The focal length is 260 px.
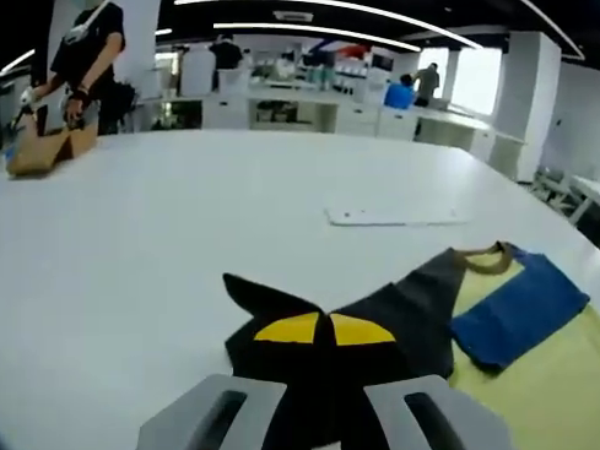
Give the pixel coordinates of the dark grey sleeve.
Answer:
(410, 309)

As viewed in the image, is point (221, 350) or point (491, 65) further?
point (491, 65)

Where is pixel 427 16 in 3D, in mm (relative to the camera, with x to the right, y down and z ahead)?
(2444, -4104, 3441)

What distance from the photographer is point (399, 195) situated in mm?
511

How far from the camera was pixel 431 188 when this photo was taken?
22.01 inches

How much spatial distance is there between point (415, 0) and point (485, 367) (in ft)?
17.110

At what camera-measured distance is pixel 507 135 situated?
2423 millimetres

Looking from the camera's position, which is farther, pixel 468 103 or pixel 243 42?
pixel 243 42

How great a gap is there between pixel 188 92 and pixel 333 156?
71.60 inches

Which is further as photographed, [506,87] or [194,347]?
[506,87]

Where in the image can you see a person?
(85,39)

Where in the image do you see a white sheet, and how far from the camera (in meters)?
(392,215), 0.437 meters

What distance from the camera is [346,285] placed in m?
0.295

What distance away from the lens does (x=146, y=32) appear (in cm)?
184.1

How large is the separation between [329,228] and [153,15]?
10.553 ft

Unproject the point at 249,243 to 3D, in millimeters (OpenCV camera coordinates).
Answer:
(-69, 25, 351)

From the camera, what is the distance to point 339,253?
345 mm

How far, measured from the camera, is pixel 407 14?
3.609 m

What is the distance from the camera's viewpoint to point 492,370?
0.575ft

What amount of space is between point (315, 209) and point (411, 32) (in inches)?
271.40
